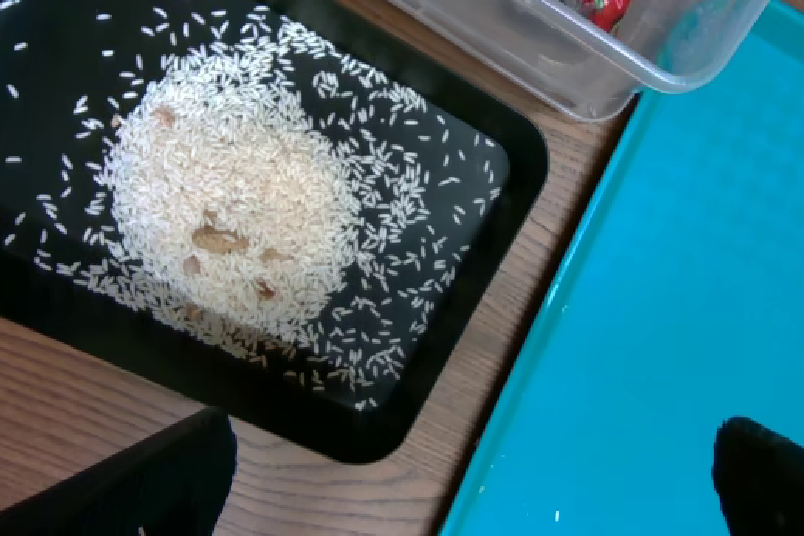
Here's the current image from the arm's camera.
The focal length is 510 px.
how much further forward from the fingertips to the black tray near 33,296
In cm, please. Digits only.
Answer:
13.3
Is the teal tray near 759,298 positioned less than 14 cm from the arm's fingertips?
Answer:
nope
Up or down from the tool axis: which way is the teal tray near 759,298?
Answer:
down
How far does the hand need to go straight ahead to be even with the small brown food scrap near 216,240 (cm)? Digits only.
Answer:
15.9
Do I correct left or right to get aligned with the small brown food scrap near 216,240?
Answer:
left
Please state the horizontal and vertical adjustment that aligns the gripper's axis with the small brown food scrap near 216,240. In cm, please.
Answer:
13.1 left, 3.1 down
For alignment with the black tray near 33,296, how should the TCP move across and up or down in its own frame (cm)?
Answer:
21.0 left, 4.8 down
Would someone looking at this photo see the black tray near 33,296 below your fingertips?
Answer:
nope
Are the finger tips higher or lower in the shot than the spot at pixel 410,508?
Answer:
higher
